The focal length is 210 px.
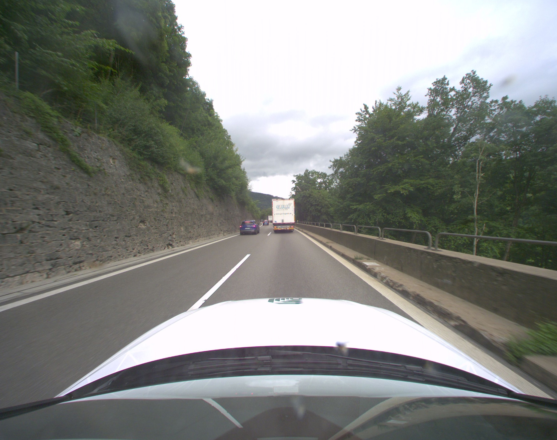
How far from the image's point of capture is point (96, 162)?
797 centimetres

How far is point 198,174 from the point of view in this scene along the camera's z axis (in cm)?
1699

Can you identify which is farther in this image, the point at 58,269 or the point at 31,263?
the point at 58,269

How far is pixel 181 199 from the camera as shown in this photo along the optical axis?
14.0 m

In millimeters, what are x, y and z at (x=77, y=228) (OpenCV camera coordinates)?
(-6455, 317, 6562)

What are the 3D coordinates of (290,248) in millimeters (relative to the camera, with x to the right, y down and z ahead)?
(416, 1557, 11167)

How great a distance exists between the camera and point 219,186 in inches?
900

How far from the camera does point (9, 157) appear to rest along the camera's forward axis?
530 centimetres

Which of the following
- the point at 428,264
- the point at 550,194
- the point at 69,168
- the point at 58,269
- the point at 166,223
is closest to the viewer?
the point at 428,264

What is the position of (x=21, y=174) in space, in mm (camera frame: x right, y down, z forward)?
(-6871, -1137, 5491)

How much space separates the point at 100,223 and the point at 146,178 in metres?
3.93

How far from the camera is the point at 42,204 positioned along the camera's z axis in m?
5.77

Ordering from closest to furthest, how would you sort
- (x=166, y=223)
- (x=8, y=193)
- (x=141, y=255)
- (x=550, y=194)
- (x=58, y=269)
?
(x=8, y=193) → (x=58, y=269) → (x=141, y=255) → (x=166, y=223) → (x=550, y=194)

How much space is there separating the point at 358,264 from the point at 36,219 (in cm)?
914

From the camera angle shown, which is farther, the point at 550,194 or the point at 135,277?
the point at 550,194

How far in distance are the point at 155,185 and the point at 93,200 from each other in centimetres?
435

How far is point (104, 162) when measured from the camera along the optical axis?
818cm

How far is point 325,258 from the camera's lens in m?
7.93

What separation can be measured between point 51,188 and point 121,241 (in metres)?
2.72

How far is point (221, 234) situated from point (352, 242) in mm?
14502

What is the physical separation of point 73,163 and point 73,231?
2366mm

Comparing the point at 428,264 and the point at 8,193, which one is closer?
the point at 428,264

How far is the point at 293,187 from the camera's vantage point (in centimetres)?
7154
